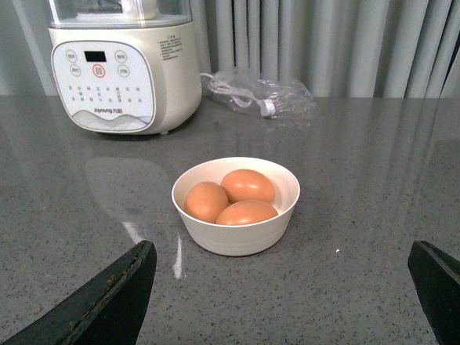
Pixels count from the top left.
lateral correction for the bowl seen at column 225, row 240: left
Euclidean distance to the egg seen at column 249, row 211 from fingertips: 16.6 centimetres
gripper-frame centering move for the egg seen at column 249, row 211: 1.0 centimetres to the left and 8.7 centimetres down
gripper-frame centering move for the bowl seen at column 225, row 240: 3.0 centimetres to the left and 10.4 centimetres down
